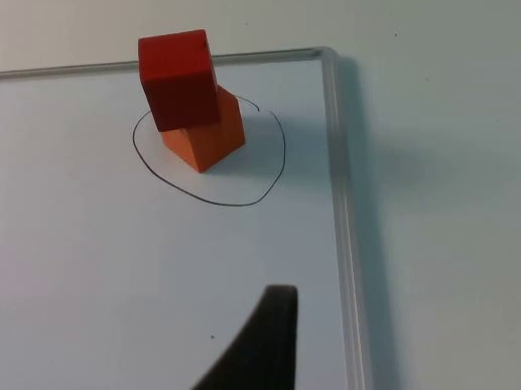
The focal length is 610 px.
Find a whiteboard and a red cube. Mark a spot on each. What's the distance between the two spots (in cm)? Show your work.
Whiteboard: pixel (133, 279), depth: about 43.5 cm
Red cube: pixel (175, 62), depth: about 42.7 cm
Gap in the image plane: about 15.5 cm
Depth gap = 43.5 - 42.7 = 0.8 cm
Straight-line distance = sqrt(gap in the image plane^2 + depth gap^2) = sqrt(15.5^2 + 0.8^2) = 15.5 cm
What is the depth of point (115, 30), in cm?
64.3
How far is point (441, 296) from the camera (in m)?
0.414
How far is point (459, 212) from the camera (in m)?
0.459
